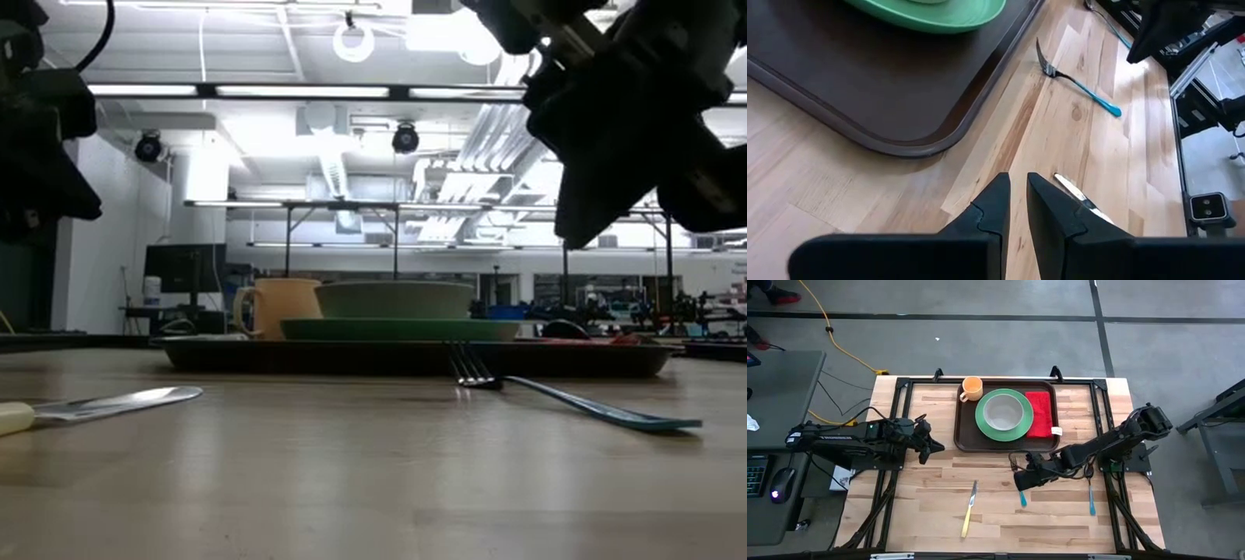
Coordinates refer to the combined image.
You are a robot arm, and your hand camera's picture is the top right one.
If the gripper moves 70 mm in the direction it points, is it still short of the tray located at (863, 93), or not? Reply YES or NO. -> YES
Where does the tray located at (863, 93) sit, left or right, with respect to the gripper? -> left
